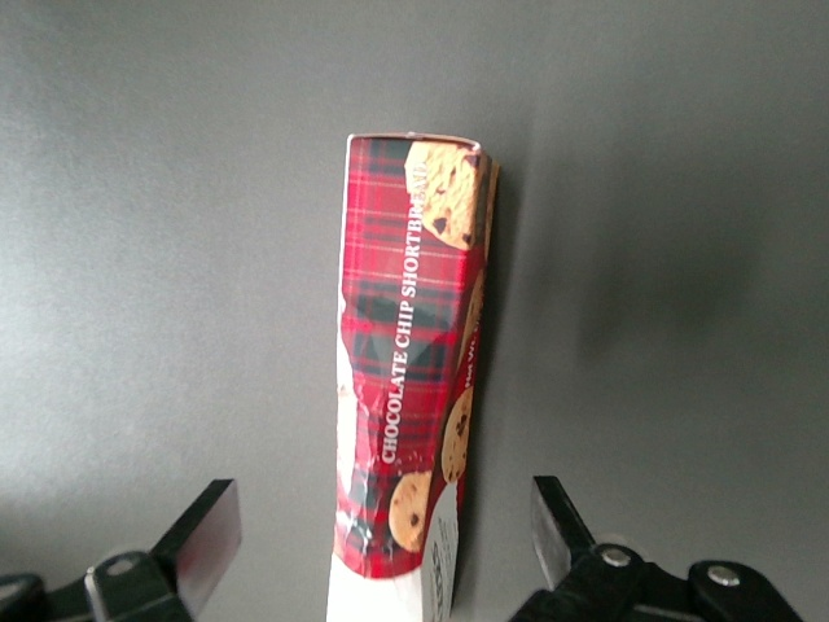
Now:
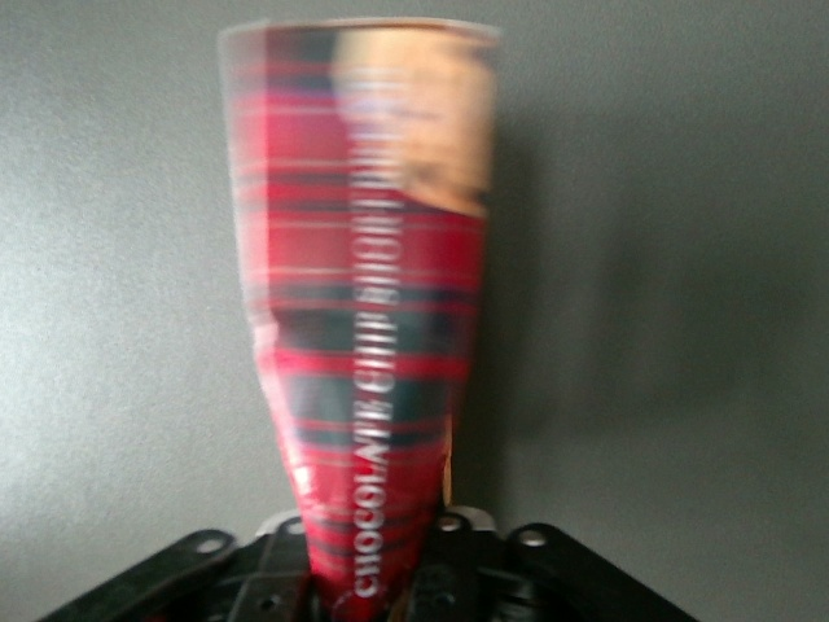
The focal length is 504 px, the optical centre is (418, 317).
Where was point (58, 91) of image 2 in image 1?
[168, 148]
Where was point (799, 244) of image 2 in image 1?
[714, 254]
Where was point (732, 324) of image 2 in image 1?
[670, 312]
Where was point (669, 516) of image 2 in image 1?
[630, 454]
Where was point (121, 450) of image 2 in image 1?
[211, 421]
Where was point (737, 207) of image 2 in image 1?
[671, 229]
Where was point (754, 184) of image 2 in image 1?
[682, 212]
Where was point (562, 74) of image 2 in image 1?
[545, 136]
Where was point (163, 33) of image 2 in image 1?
[250, 105]
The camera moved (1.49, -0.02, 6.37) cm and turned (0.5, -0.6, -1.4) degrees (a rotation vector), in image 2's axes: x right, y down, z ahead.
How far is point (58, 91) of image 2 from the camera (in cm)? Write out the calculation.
In image 1: (168, 148)
Lens distortion: small
Corrected for the turn = (168, 148) rotated by (-0.5, 0.6, 1.4) degrees = (179, 148)
Shift in x = 179 - 58 = 121 px
Pixels from centre = 179 - 418 = -239 px
Depth = (focal length · move right - pixels from centre · move ahead) / shift = (504 · 1.49 - (-239) · 6.37) / 121 = (750.96 - (-1522.43)) / 121 = 2273.39 / 121 = 18.8 cm
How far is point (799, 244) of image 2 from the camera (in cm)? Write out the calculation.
In image 1: (714, 254)
Lens distortion: small
Corrected for the turn = (714, 254) rotated by (-0.5, 0.6, 1.4) degrees = (722, 265)
Shift in x = 722 - 799 = -77 px
Pixels from centre = 722 - 418 = 304 px
Depth = (focal length · move right - pixels from centre · move ahead) / shift = (504 · 1.49 - 304 · 6.37) / (-77) = (750.96 - 1936.48) / (-77) = -1185.52 / (-77) = 15.4 cm
